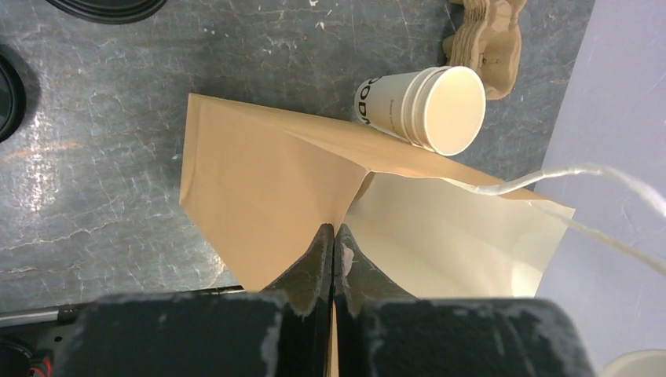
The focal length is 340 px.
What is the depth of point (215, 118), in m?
0.269
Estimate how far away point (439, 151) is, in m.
0.352
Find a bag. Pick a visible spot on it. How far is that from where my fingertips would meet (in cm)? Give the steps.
Where the fingertips would meet: pixel (333, 232), depth ~ 14.9 cm
Bag: pixel (278, 164), depth ~ 18.8 cm
Forward = object depth - fingertip depth = 18.8 - 14.9 = 3.9 cm
Right of the fingertips ~ -3.1 cm
Down from the fingertips ~ -3.2 cm
Straight-line distance = sqrt(forward**2 + right**2 + down**2) = sqrt(3.9**2 + (-3.1)**2 + (-3.2)**2) = 5.9 cm
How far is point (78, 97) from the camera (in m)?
0.297
